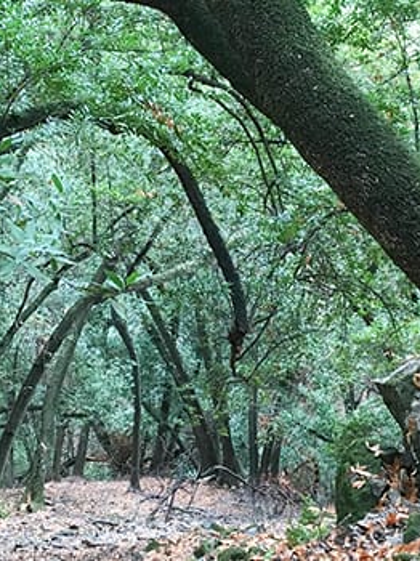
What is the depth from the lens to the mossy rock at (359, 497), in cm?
516.4
